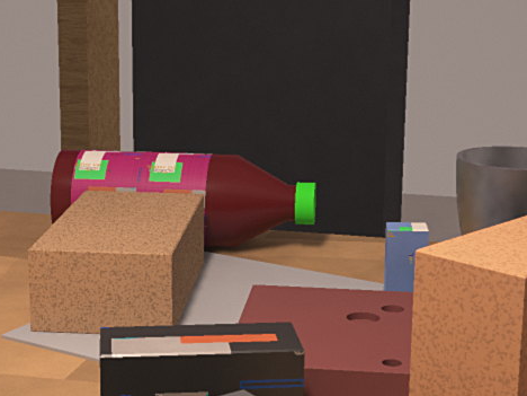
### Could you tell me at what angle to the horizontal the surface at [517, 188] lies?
88 degrees

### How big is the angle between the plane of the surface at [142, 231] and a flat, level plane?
0 degrees

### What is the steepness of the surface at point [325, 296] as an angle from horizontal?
0 degrees

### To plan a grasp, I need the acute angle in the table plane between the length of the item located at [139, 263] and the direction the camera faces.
4 degrees

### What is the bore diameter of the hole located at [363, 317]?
1.8 cm

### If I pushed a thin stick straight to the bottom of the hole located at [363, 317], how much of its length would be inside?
0.4 cm

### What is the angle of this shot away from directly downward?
77 degrees

